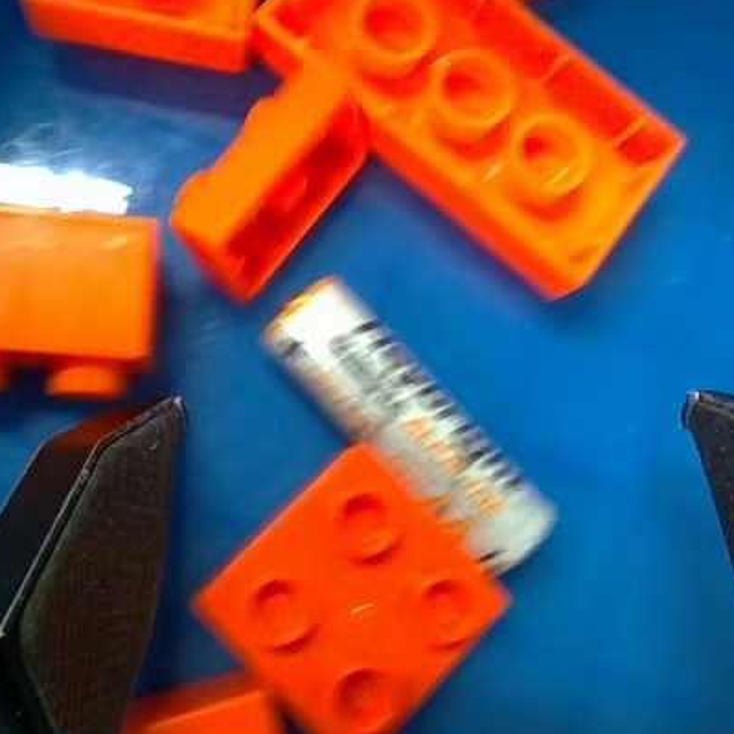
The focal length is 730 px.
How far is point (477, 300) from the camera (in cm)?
11.8
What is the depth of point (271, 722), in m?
0.089
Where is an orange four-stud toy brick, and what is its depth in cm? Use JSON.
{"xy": [354, 598], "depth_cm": 9.3}
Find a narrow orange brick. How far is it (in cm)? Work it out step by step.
Pixel: (271, 172)
Edges: (201, 260), (350, 92)
Apparent size = √((350 − 201)² + (260 − 92)²) = 225 px
Real size ≈ 3.2 cm
Distance = focal length × real size / apparent size = 730 × 3.2 / 225 = 10.4 cm
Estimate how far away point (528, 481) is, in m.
0.113
